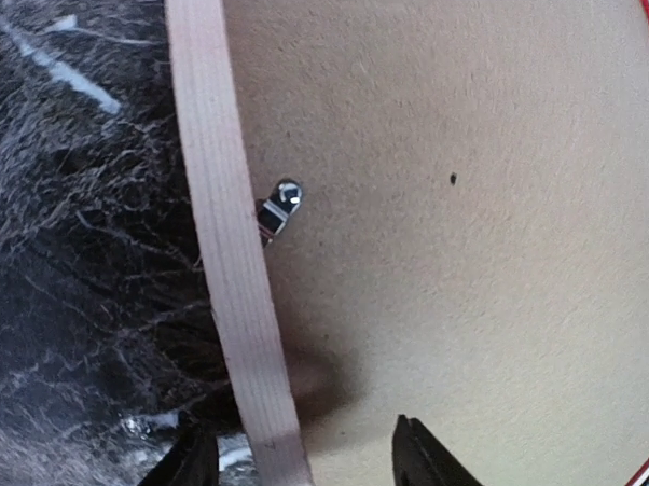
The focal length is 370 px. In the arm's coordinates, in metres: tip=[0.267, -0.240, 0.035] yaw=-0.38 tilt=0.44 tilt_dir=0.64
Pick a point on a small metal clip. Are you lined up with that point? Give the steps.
Small metal clip: pixel (275, 210)
Going straight down, the gripper lands at: (306, 439)
Offset right in the image ≈ -0.005 m
Offset up in the image ≈ 0.063 m
Image right, in the arm's axes = (cos(yaw), sin(yaw)) = (cos(-0.38), sin(-0.38)) = (0.929, -0.371)
Image up, in the arm's axes = (-sin(yaw), cos(yaw)) = (0.371, 0.929)
Move = offset right × image right + offset up × image up = -0.005 × (0.929, -0.371) + 0.063 × (0.371, 0.929) = (0.019, 0.060) m
New position = tip + move = (0.267, -0.240) + (0.019, 0.060) = (0.286, -0.180) m
Length of the move = √(0.019² + 0.060²) = 0.063 m
Lined up (within 0.02 m)? 0.063 ≥ 0.02, so no
